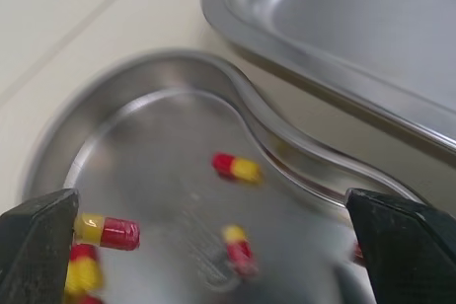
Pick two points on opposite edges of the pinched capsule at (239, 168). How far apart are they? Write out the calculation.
True span ≈ 2.0 cm
Edge pixels: (212, 162), (260, 174)
Span in the image = √((260 − 212)² + (174 − 162)²) = 49 px
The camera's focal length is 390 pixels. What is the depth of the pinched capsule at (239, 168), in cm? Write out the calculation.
Distance = focal length × true span / span in the image = 390 × 2.0 / 49 = 15.9 cm
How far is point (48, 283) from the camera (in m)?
0.078
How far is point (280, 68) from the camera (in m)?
0.150
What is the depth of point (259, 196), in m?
0.144
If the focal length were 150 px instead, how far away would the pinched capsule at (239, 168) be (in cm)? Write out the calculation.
Distance = focal length × true span / span in the image = 150 × 2.0 / 49 = 6.1 cm
